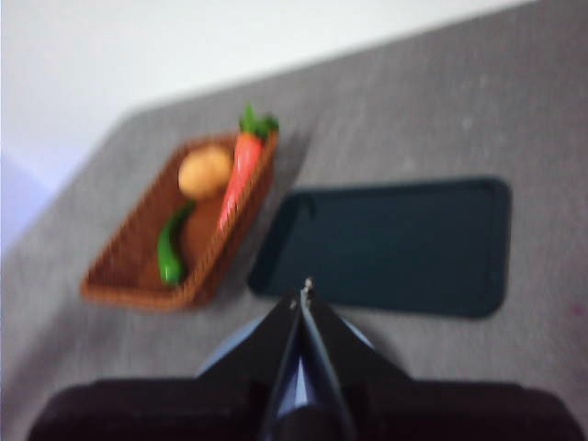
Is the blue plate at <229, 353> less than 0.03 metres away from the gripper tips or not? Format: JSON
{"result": false}
